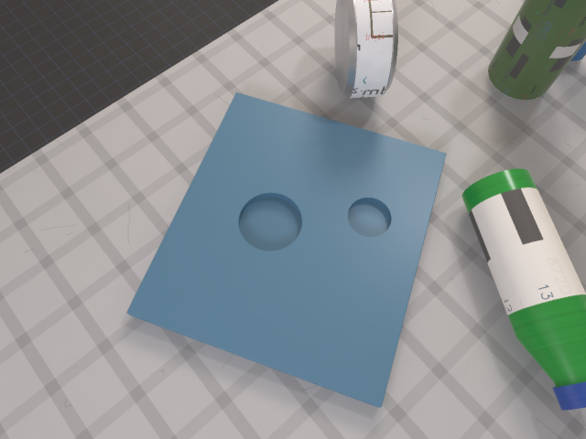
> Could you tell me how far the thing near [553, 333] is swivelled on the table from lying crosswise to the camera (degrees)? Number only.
79
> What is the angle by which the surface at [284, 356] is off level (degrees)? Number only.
0
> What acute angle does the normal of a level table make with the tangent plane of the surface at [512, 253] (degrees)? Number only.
44
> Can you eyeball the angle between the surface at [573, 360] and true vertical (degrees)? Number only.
60
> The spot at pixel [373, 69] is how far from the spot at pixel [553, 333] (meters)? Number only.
0.211
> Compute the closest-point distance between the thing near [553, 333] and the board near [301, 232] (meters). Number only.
0.018
